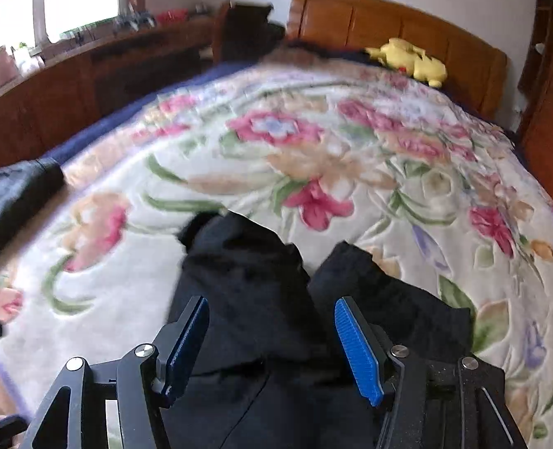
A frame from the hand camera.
<question>which is deeper the spot at pixel column 175, row 358 or the spot at pixel column 457, row 75</question>
<answer>the spot at pixel column 457, row 75</answer>
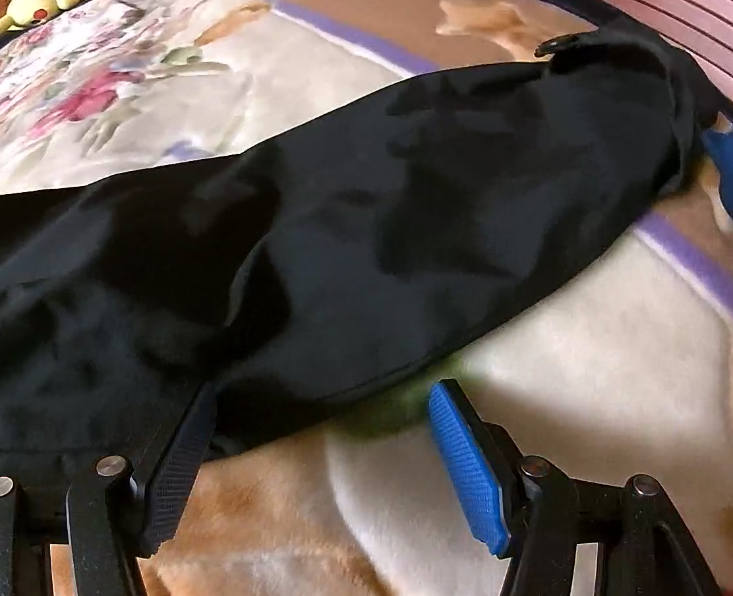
<question>which is deeper the spot at pixel column 183, row 564 or the spot at pixel column 283, row 56</question>
<answer>the spot at pixel column 283, row 56</answer>
